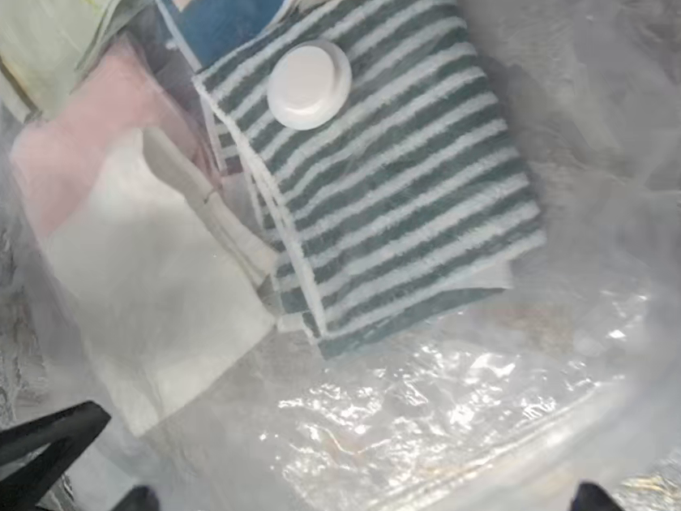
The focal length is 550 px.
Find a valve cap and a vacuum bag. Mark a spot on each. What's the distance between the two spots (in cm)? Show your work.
Valve cap: at (310, 84), depth ≈ 34.2 cm
Vacuum bag: at (456, 431), depth ≈ 34.4 cm
Offset across the image ≈ 22.4 cm
Depth offset = 34.4 - 34.2 = 0.2 cm
Distance = √(offset across the image² + depth offset²) = √(22.4² + 0.2²) = 22.4 cm
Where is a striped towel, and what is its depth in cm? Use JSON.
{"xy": [396, 187], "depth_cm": 33.9}
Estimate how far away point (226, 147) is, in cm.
40.5
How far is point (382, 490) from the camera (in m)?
0.359
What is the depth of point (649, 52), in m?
0.314
